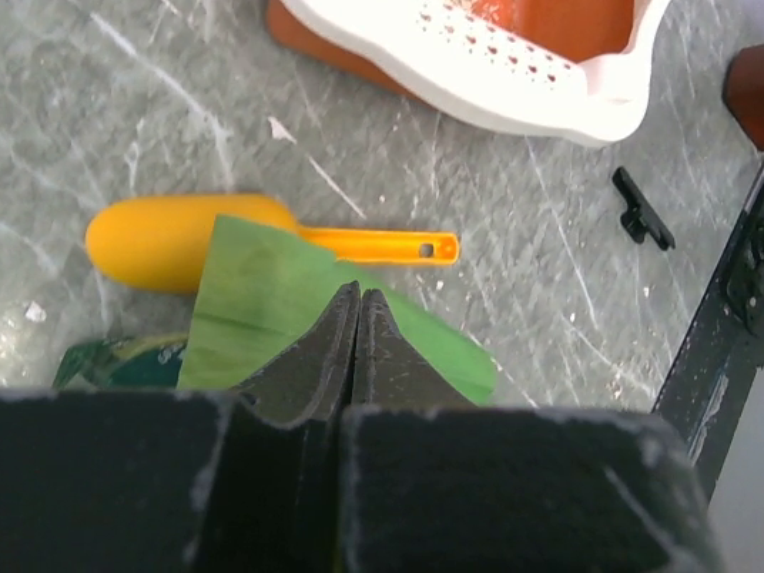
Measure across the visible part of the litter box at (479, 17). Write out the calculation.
True size ≈ 26.1 cm
Endpoints: (267, 17), (662, 17)
Size in pixels = 662 - 267 = 395 px
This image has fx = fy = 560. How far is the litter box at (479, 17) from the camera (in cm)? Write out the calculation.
Distance from the camera = focal length × true size / size in pixels = 560 × 26.1 / 395 = 37.0 cm
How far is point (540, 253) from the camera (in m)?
0.474
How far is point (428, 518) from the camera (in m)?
0.030
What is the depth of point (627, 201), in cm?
53.9
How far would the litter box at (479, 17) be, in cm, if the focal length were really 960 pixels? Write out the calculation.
Distance from the camera = focal length × true size / size in pixels = 960 × 26.1 / 395 = 63.4 cm
